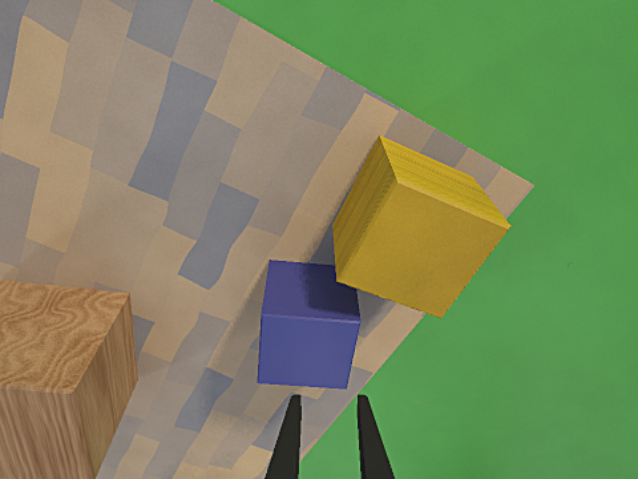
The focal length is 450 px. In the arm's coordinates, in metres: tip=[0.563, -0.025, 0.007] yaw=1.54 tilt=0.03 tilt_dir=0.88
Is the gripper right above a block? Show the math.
Block: at (307, 326)
Spot straight below the gripper: (326, 334)
Error right in the image ≈ -0.007 m
Error up in the image ≈ 0.004 m
Image right, in the arm's axes = (cos(yaw), sin(yaw)) = (cos(1.54), sin(1.54)) = (0.031, 1.000)
Image up, in the arm's axes = (-sin(yaw), cos(yaw)) = (-1.000, 0.031)
Move = error right * image right + error up * image up = -0.007 * (0.031, 1.000) + 0.004 * (-1.000, 0.031) = (-0.004, -0.007) m
Goal = tip + move = (0.563, -0.025) + (-0.004, -0.007) = (0.559, -0.032) m
Length of the move = sqrt((-0.004)^2 + (-0.007)^2) = 0.008 m
Lined up (within 0.02 m)? 0.008 < 0.02, so yes
